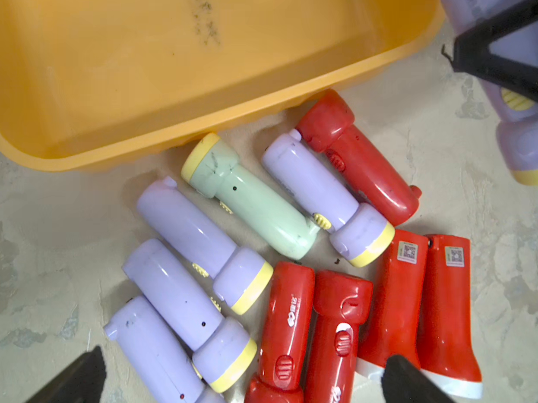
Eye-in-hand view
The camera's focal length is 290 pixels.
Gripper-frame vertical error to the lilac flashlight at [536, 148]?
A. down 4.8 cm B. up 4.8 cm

B.

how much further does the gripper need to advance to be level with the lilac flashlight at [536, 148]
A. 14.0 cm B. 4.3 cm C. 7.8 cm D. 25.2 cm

C.

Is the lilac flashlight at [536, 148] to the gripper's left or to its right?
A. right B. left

A.

